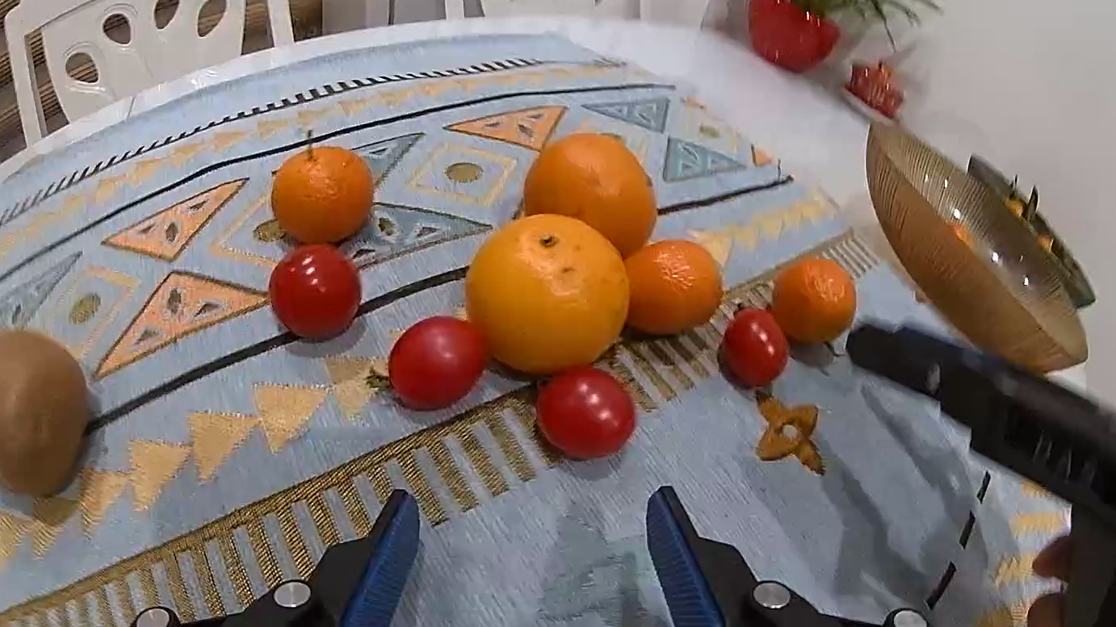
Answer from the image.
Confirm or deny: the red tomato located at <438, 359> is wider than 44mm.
No.
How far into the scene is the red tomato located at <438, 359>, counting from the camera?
148mm.
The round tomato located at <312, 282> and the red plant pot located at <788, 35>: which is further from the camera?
The red plant pot.
